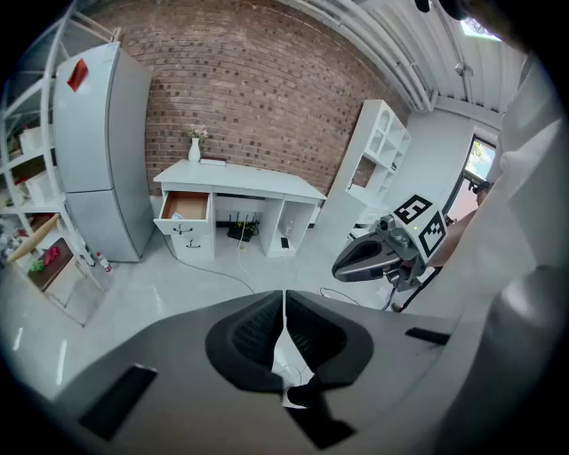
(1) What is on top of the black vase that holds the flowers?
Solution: The vase holding the flowers is white, not black, and the flowers stick out of its top.
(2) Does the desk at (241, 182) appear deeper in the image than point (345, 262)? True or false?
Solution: True
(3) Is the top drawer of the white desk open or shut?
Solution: Open
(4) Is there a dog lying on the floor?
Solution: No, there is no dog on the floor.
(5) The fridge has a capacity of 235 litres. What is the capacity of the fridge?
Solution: The fridge has a capacity of 235 litres.
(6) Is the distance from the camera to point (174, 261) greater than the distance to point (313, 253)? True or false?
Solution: False
